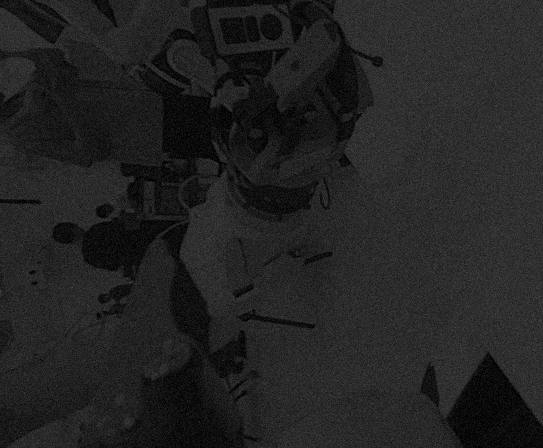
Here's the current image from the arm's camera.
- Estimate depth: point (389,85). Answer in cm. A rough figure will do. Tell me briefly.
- The depth is 46 centimetres.
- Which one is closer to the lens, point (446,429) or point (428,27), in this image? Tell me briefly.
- Going with point (428,27).
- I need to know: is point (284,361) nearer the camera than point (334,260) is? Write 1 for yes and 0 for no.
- 0
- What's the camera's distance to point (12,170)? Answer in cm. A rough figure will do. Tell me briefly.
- Roughly 531 centimetres.
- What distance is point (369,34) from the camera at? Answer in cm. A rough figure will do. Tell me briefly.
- It's 50 centimetres away.
